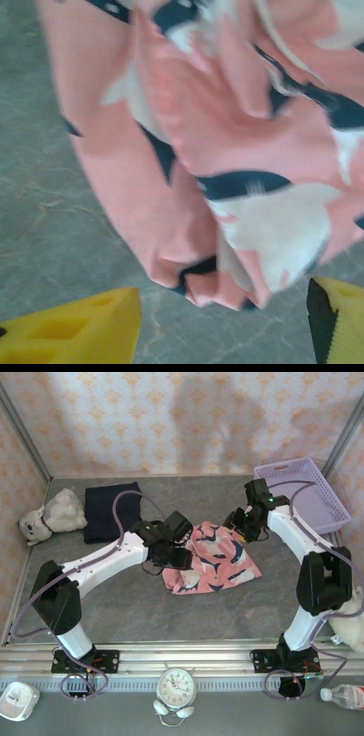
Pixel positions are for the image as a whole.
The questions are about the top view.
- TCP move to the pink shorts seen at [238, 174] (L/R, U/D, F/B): right by 8 millimeters, up by 5 millimeters, forward by 80 millimeters
